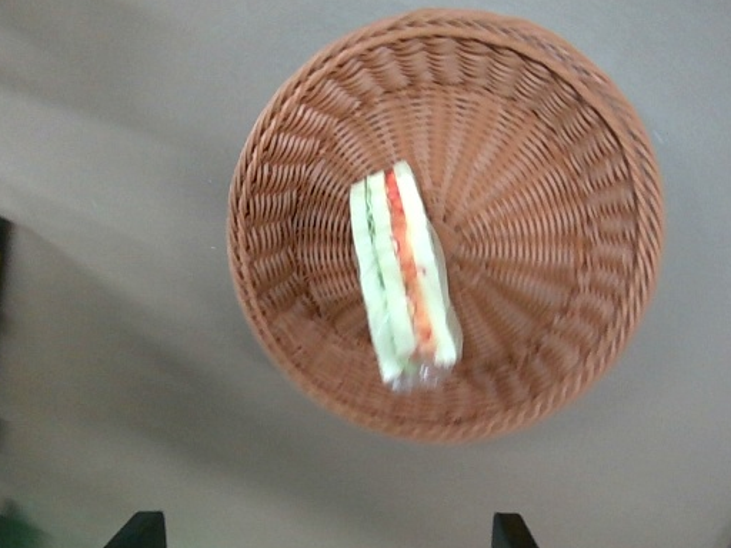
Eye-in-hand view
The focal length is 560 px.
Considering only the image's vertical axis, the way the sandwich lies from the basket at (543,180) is down.
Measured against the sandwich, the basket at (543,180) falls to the right in the image.
